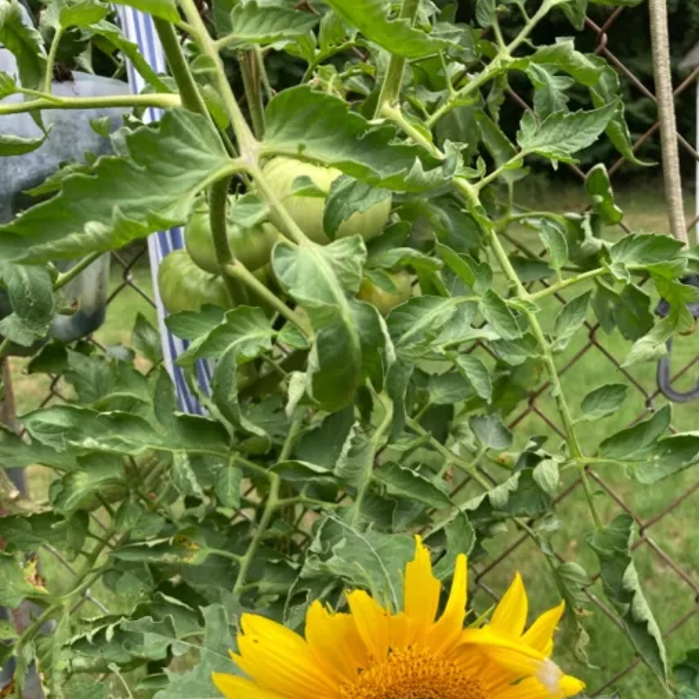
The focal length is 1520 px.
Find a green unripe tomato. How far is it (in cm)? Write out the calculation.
Pixel: (317, 203)
Edge pixels: (264, 170), (380, 232)
Apparent size = sqrt((380 - 264)^2 + (232 - 170)^2) = 132 px
Physical size ≈ 6.8 cm
Distance from the camera = focal length * physical size / apparent size = 1520 * 6.8 / 132 = 78.3 cm
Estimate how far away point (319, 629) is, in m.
0.688
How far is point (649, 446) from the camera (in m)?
0.832
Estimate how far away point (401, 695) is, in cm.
70.9
